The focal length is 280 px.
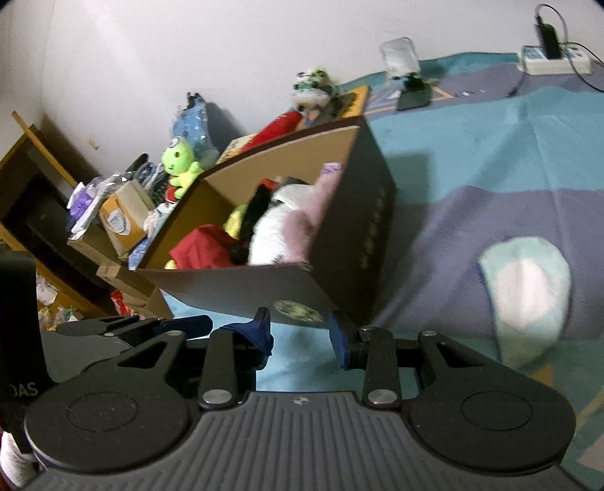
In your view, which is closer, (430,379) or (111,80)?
(430,379)

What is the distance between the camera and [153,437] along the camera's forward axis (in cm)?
3.9

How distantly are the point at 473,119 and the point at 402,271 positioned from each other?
287 mm

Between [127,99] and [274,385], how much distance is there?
49.10 inches

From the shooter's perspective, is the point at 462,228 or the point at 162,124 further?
the point at 162,124

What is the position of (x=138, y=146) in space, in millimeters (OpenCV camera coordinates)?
(-817, -497, 1174)

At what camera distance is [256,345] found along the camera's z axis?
0.098 meters

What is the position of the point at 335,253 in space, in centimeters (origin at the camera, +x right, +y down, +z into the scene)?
(2.5, 0.6, 20.9)

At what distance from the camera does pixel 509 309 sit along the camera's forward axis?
17.0 centimetres

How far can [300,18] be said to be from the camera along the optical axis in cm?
50.9

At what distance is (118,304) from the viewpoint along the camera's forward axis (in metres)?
1.391

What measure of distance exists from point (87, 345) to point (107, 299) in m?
2.992

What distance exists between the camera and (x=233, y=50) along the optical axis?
0.635 meters

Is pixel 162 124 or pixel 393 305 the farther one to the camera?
pixel 162 124

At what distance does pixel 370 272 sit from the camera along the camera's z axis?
25.8 centimetres

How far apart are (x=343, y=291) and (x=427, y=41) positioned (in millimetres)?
590

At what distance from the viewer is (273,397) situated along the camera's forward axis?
56 millimetres
